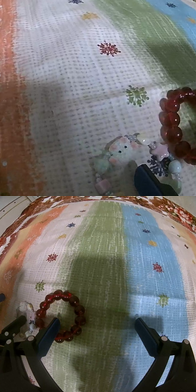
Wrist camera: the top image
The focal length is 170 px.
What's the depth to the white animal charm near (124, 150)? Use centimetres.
around 11.4 cm
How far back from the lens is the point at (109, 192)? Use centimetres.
around 9.7 cm
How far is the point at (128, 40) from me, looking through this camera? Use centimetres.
around 18.5 cm
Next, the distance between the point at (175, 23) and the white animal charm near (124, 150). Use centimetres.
around 22.6 cm
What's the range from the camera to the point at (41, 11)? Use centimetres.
around 19.6 cm
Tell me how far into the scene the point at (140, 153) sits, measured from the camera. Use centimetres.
around 11.5 cm
